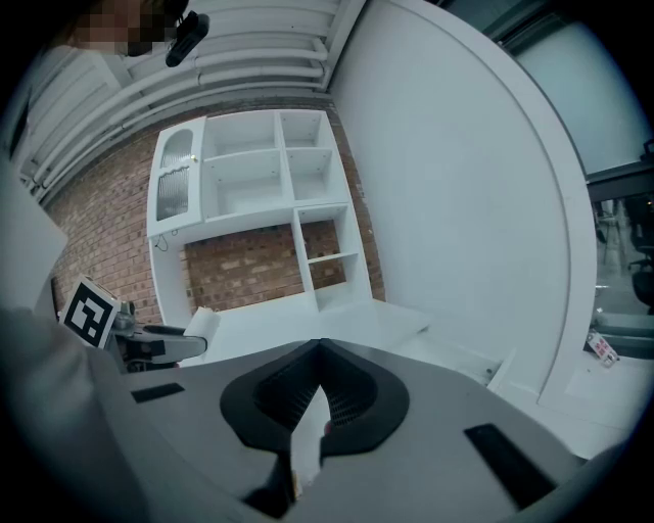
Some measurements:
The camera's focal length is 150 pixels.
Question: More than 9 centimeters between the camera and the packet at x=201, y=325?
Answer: Yes

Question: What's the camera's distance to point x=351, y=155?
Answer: 107.5 centimeters

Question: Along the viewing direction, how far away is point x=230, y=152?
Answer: 76.4 centimeters

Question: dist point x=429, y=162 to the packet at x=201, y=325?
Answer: 90.1 centimeters

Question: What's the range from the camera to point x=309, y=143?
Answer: 91.2 centimeters

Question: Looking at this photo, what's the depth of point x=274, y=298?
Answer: 87.7 centimeters

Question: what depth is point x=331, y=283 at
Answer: 97.5 centimeters

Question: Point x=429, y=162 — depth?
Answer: 53.8 centimeters

